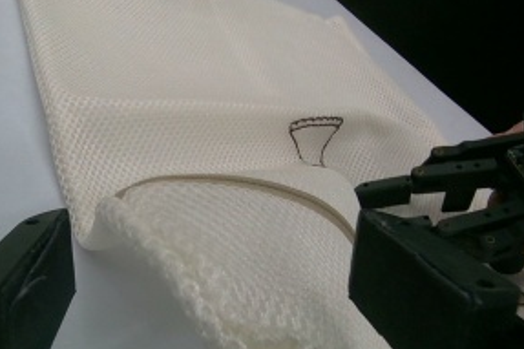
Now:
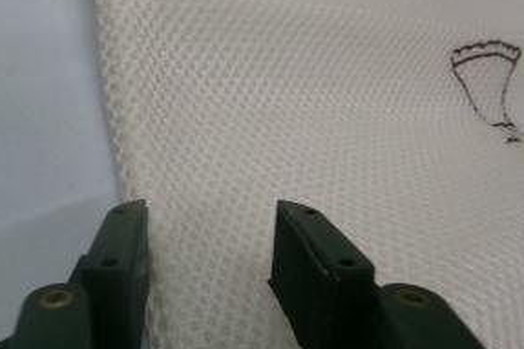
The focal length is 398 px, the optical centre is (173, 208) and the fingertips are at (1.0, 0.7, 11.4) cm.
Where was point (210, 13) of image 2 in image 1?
[119, 118]
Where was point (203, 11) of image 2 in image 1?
[115, 118]
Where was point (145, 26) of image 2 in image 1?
[81, 133]
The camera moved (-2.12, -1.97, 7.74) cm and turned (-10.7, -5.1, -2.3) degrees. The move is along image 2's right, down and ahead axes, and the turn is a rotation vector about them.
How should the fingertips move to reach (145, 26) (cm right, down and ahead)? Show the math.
Match in image 1: (81, 133)
Lens distortion: small
Without the rotation = (81, 133) rotated by (10.7, 5.1, 2.3) degrees = (118, 51)
Parallax in x = 118 - 145 = -27 px
Pixels from centre = 118 - 173 = -55 px
Depth = (focal length * move right - pixels from centre * move ahead) / parallax = (398 * (-2.12) - (-55) * 7.74) / (-27) = (-843.76 - (-425.7)) / (-27) = -418.06 / (-27) = 15.5 cm
Right of the camera = (x - centre x) * depth / focal length = (145 - 173) * 15.5 / 398 = -1.1 cm
Down from the camera = (y - centre y) * depth / focal length = (26 - 208) * 15.5 / 398 = -7.1 cm
Offset = (right, down, depth) - fingertips = (-1.1, -7.1, 15.5) - (1.0, 0.7, 11.4) = (-2.1, -7.8, 4.1) cm
Is that point where the fingertips would close? no
